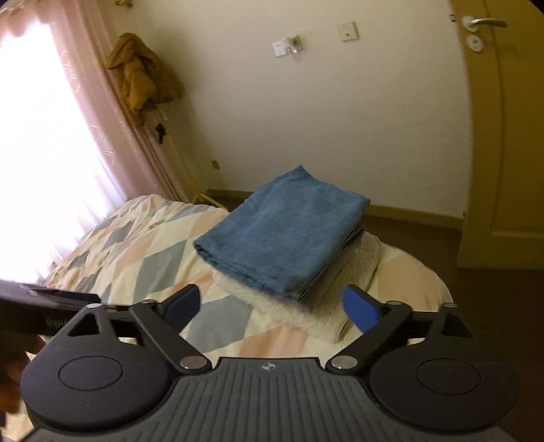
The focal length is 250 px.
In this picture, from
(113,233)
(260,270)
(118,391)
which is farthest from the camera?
(113,233)

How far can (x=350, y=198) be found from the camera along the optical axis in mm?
420

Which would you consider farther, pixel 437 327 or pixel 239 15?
pixel 239 15

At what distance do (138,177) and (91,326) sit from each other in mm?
2049

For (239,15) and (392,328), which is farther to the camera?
(239,15)

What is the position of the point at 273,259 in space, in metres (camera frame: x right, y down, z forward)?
(0.006, 0.039, 0.365)

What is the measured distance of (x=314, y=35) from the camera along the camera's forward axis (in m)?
0.958

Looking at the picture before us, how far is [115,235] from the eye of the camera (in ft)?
3.248

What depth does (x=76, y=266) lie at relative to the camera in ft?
3.017

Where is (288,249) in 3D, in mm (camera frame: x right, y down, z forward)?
(28, 25, 370)

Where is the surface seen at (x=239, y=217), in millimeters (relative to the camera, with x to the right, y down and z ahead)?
(-57, -29, 486)

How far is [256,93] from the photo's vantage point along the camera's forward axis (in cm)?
140.0

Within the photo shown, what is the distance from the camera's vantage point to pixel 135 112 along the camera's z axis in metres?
1.468

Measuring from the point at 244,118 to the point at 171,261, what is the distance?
1.275 meters

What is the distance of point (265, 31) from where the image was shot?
1.068 metres

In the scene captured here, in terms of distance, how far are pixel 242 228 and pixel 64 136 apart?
187.2 centimetres

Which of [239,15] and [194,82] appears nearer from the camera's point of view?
[239,15]

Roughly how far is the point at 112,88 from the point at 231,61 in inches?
37.20

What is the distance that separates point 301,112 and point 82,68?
5.523ft

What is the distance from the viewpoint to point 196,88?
5.302ft

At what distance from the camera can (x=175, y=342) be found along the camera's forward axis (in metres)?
0.066

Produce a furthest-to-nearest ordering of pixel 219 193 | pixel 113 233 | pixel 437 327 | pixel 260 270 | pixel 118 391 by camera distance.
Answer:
1. pixel 219 193
2. pixel 113 233
3. pixel 260 270
4. pixel 437 327
5. pixel 118 391

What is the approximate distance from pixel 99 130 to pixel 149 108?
0.438m
